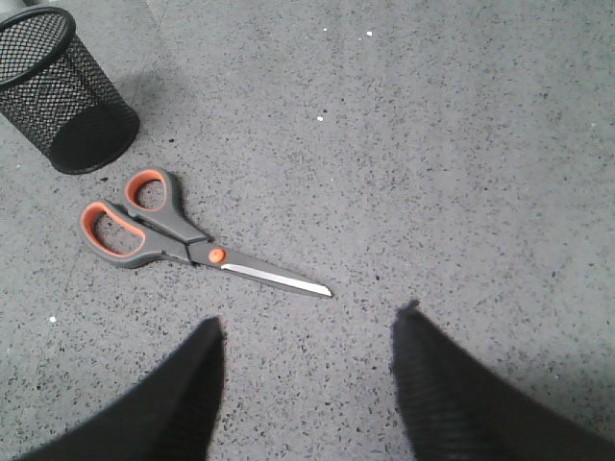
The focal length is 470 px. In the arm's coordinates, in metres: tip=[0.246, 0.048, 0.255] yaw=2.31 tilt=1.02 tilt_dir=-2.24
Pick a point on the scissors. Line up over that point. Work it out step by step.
Scissors: at (169, 237)
Going straight down, the gripper lands at: (392, 453)
Error right in the image: about -0.129 m
Error up in the image: about 0.139 m
Image right, in the arm's axes = (cos(yaw), sin(yaw)) = (cos(2.31), sin(2.31)) = (-0.674, 0.739)
Image up, in the arm's axes = (-sin(yaw), cos(yaw)) = (-0.739, -0.674)
Move = error right * image right + error up * image up = -0.129 * (-0.674, 0.739) + 0.139 * (-0.739, -0.674) = (-0.016, -0.189) m
Goal = tip + move = (0.246, 0.048) + (-0.016, -0.189) = (0.230, -0.141) m
Length of the move = sqrt((-0.016)^2 + (-0.189)^2) = 0.190 m
Lined up before the move (within 0.02 m)? 0.190 >= 0.02, so no
